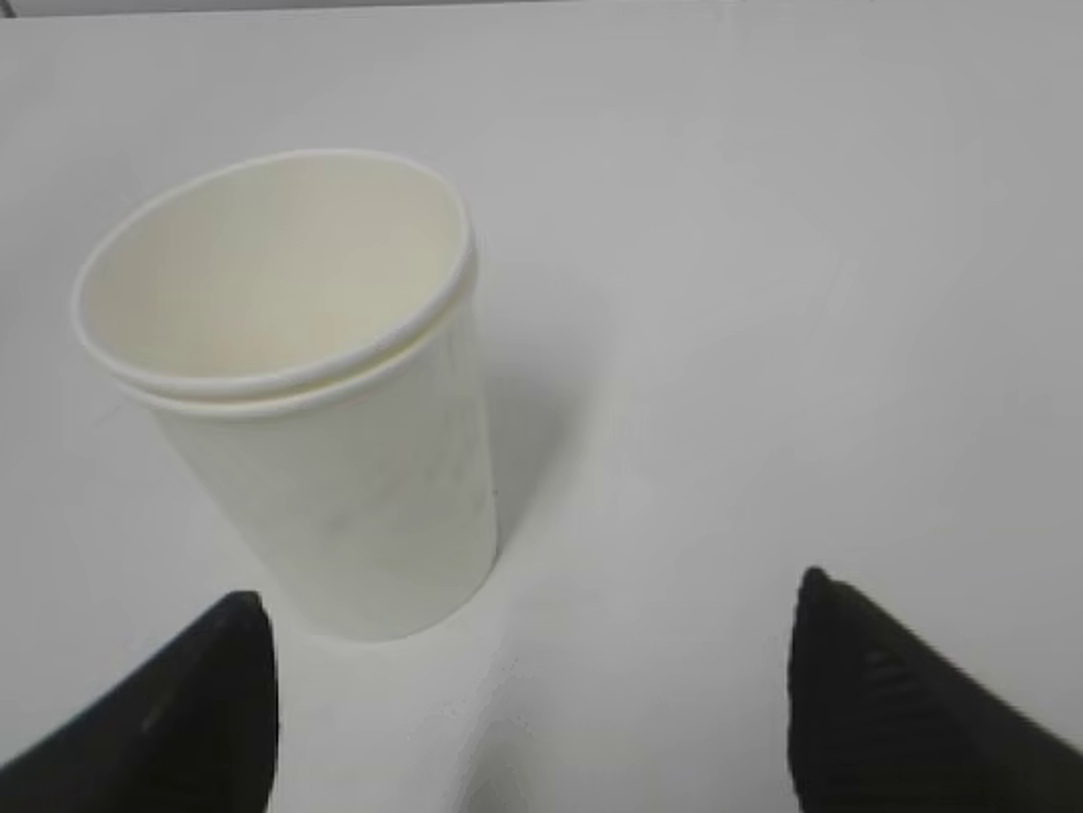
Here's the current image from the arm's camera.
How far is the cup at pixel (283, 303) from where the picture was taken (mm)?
226
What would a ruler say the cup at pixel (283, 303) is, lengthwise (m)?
0.101
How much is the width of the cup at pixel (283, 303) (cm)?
6.4
